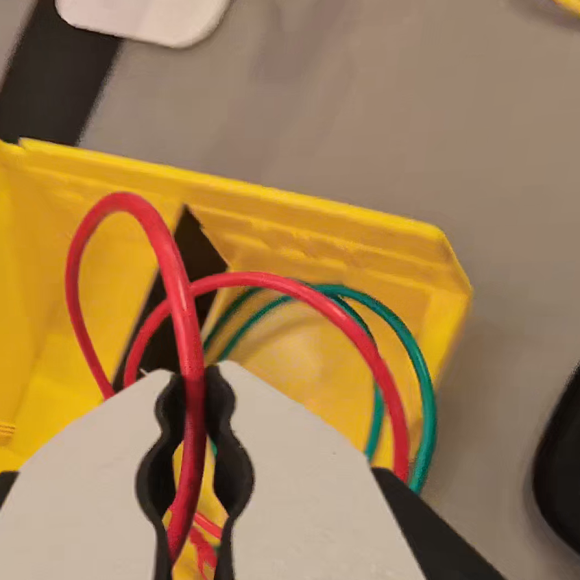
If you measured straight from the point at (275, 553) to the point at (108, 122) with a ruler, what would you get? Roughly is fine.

45 cm

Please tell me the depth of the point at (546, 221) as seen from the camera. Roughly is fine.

34 cm

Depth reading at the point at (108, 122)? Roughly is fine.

46 cm

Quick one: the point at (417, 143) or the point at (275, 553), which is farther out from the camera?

The point at (417, 143)

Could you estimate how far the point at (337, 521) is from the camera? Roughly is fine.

8 cm

